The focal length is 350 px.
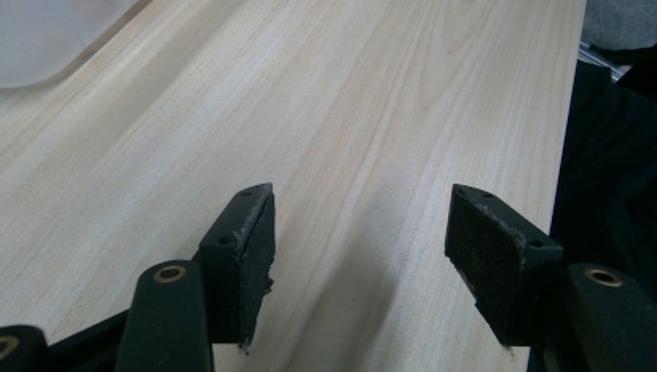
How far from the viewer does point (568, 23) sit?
20.1 centimetres

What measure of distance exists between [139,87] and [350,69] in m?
0.09

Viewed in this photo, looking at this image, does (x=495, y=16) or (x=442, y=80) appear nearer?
(x=442, y=80)

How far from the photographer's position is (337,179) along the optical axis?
0.440ft

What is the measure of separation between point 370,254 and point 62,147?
0.372 feet

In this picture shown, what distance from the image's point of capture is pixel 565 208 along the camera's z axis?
0.790 feet

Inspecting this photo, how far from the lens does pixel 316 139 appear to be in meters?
0.14

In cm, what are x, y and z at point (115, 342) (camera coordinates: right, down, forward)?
(-3.8, 2.8, 6.1)

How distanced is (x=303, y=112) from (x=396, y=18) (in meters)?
0.08

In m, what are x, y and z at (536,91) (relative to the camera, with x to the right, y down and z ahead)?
(0.106, -0.048, 0.175)

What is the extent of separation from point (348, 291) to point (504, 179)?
0.283ft

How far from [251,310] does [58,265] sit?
7.3cm

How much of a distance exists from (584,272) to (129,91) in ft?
0.49

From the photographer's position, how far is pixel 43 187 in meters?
0.11

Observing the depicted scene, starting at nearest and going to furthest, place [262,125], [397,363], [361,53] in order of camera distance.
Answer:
[397,363] → [262,125] → [361,53]

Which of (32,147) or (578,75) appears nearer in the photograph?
(32,147)

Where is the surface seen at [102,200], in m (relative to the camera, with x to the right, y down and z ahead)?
(-0.075, 0.005, 0.114)

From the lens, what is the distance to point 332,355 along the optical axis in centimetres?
11.1

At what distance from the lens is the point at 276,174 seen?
0.426 feet

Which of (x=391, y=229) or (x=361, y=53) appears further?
(x=361, y=53)

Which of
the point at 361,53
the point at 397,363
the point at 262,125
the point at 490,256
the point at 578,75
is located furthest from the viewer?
the point at 578,75

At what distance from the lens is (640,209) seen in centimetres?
22.8

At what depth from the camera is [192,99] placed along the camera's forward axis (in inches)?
5.27
